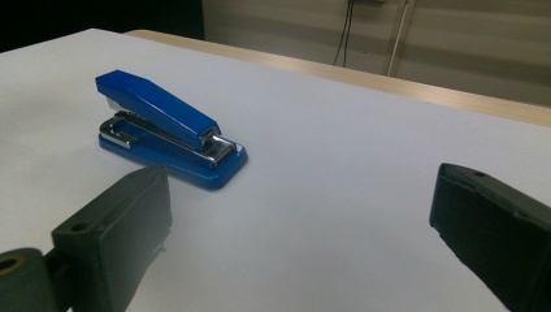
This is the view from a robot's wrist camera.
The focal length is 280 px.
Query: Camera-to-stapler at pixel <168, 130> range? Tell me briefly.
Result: I'd say 0.215 m.
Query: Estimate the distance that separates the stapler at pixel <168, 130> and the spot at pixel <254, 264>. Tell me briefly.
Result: It comes to 0.119 m.
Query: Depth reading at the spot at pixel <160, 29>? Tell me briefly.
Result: Depth: 1.079 m.
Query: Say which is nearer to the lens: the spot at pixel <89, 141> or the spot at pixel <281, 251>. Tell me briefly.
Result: The spot at pixel <281, 251> is closer to the camera.
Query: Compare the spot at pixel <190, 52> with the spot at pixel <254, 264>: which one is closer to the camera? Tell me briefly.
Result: The spot at pixel <254, 264> sits closer.
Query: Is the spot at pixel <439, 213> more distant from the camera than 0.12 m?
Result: Nope
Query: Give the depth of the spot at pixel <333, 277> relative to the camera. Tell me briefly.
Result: About 0.158 m.
